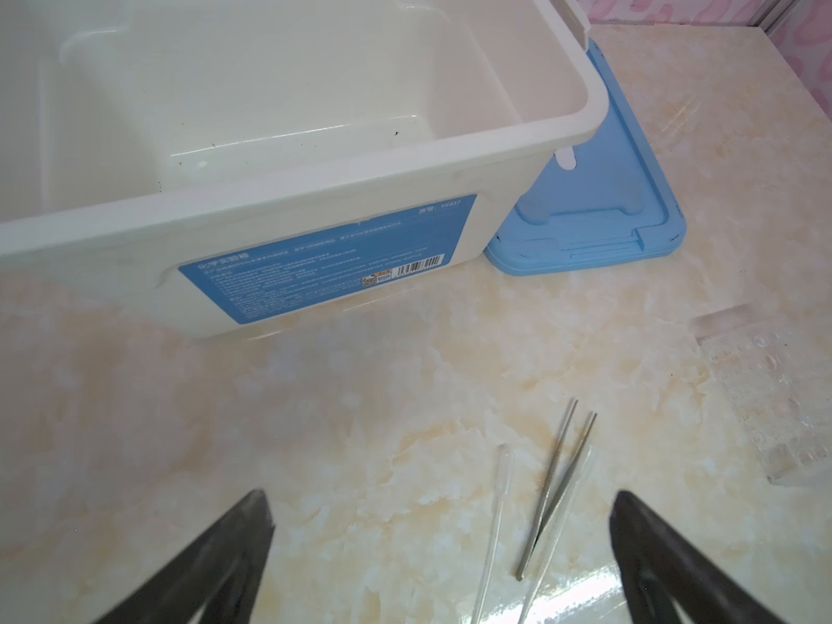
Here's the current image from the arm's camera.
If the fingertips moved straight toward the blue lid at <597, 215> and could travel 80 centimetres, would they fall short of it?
no
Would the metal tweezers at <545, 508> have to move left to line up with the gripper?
yes
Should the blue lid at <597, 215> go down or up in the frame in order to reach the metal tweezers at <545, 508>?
down
